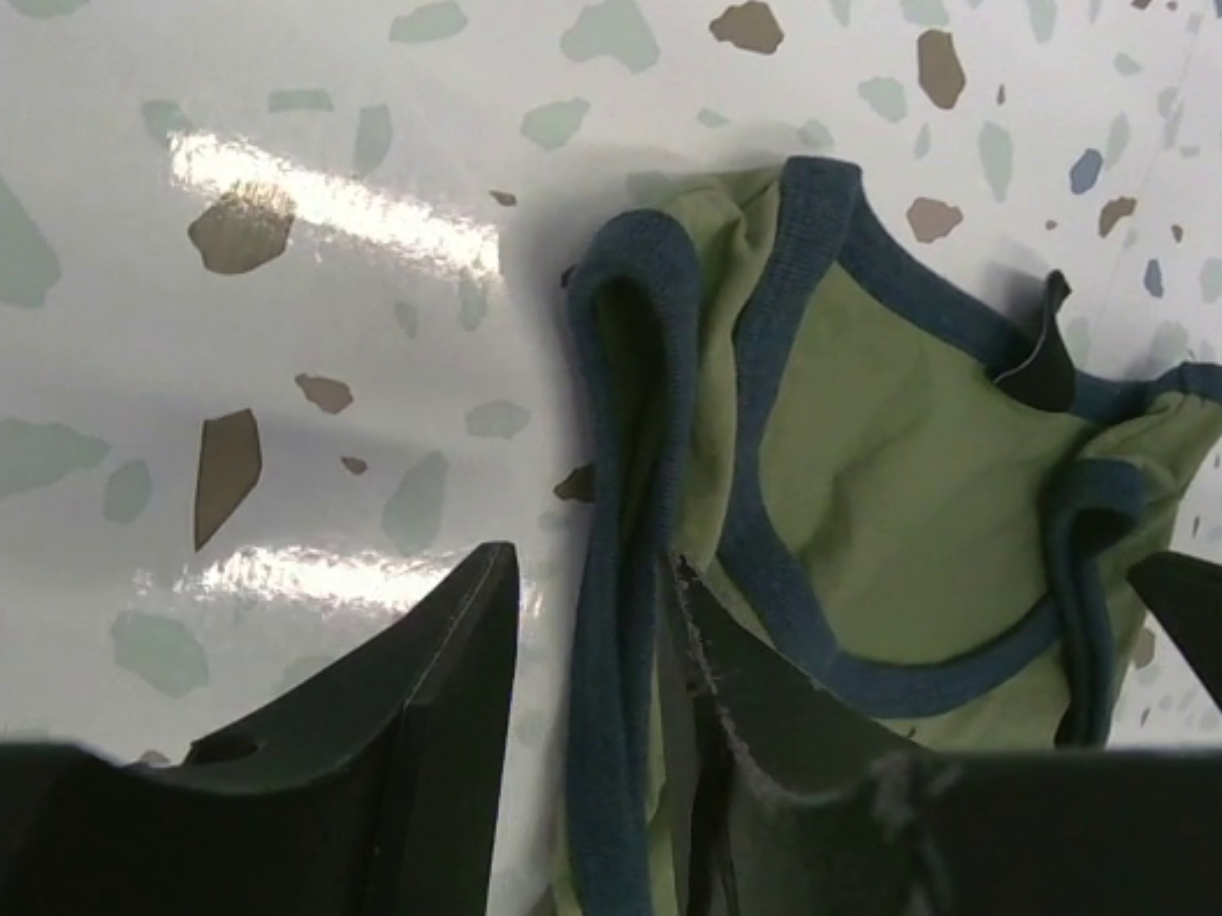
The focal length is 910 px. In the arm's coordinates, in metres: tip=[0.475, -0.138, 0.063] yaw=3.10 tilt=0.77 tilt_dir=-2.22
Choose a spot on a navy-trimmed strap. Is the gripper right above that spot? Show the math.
Navy-trimmed strap: at (643, 253)
Spot straight below the gripper: (474, 480)
Offset right in the picture ≈ 0.023 m
Offset up in the picture ≈ 0.049 m
Picture right, in the arm's axes = (cos(yaw), sin(yaw)) = (cos(3.10), sin(3.10)) = (-0.999, 0.042)
Picture up, in the arm's axes = (-sin(yaw), cos(yaw)) = (-0.042, -0.999)
Move = offset right × picture right + offset up × picture up = 0.023 × (-0.999, 0.042) + 0.049 × (-0.042, -0.999) = (-0.025, -0.048) m
Goal = tip + move = (0.475, -0.138) + (-0.025, -0.048) = (0.450, -0.186) m
Length of the move = √((-0.025)² + (-0.048)²) = 0.054 m
Lined up (within 0.02 m)? 0.054 ≥ 0.02, so no
